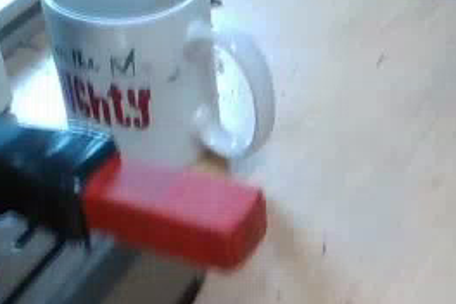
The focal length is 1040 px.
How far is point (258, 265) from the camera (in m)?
0.499
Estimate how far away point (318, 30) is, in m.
0.664
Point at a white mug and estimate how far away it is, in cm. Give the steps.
Pixel: (126, 4)
Opposite edges: (60, 77), (243, 34)
Span in pixels = sqrt((243 - 60)**2 + (77 - 34)**2) = 188 px
Real span ~ 9.7 cm
Distance = focal length * real span / span in pixels = 1040 * 9.7 / 188 = 53.7 cm
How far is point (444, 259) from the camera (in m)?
0.501
